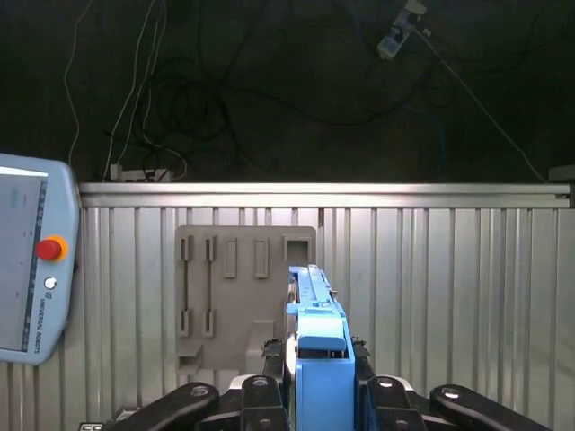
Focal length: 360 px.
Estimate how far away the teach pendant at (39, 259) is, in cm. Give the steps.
True size ≈ 29.2 cm
Endpoints: (39, 159), (39, 363)
Size in the image = 363 - 159 = 204 px
Distance = focal length · true size / size in the image = 360 · 29.2 / 204 = 51.5 cm
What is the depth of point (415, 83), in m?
1.356
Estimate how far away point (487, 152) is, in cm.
136.9
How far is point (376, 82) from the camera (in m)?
1.354
